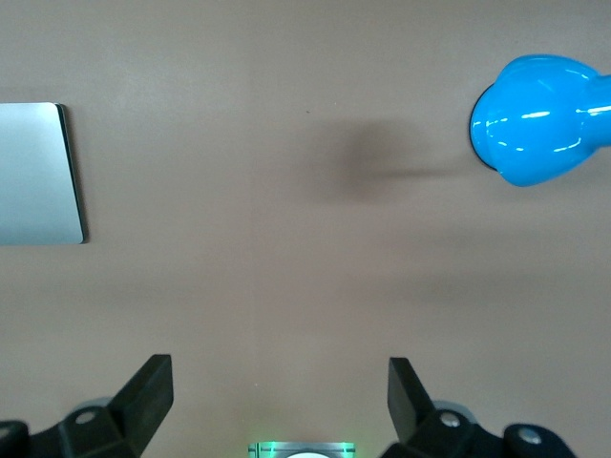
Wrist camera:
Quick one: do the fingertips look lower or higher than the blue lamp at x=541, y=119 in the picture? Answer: Lower.
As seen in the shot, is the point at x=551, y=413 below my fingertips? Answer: Yes.
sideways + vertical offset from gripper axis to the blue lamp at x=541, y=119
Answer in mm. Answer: 206 millimetres right, 134 millimetres up.
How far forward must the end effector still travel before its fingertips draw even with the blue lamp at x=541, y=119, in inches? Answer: Approximately 6.1 inches.
